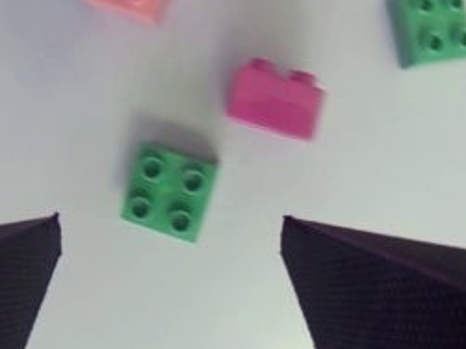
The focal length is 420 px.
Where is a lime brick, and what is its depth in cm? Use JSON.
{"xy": [169, 188], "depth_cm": 15.8}
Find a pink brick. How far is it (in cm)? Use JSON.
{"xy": [277, 101], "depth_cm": 14.2}
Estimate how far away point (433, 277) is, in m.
0.06
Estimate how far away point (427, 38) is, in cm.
14.3
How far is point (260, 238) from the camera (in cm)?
17.2
